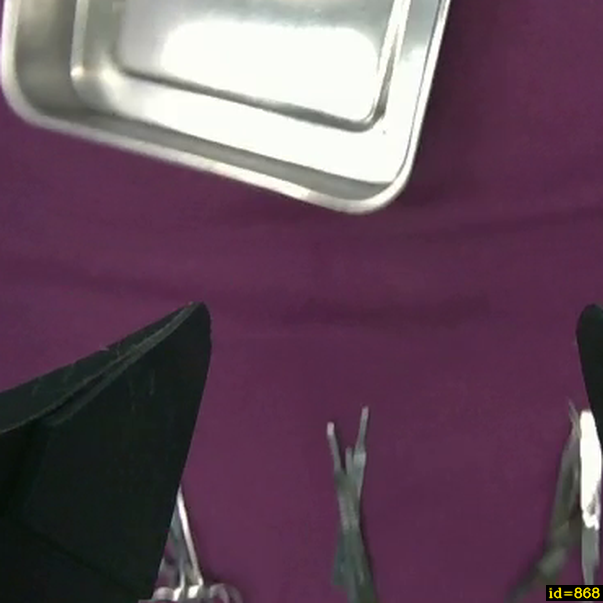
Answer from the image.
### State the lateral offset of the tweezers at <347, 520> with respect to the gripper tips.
left 3.0 cm

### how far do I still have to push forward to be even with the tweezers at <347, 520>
3.8 cm

